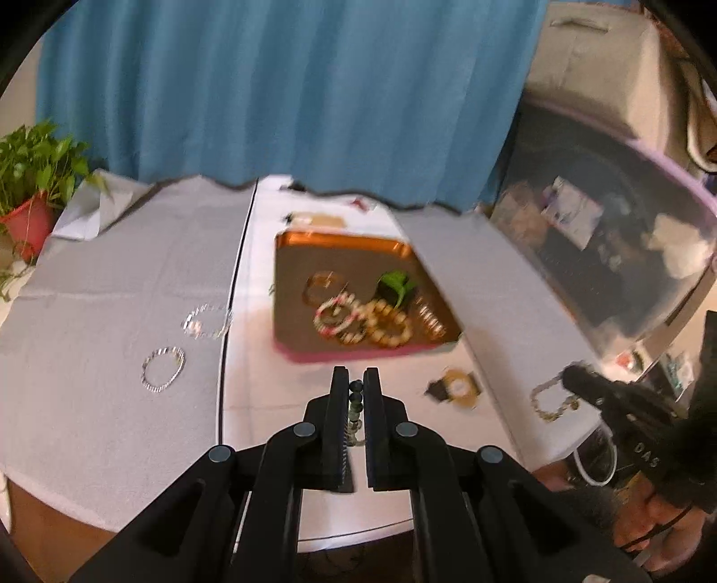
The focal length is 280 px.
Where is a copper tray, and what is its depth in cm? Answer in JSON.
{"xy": [304, 254], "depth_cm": 45.2}
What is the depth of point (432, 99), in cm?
44.9
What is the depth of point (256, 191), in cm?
59.1
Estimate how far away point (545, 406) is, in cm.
31.7
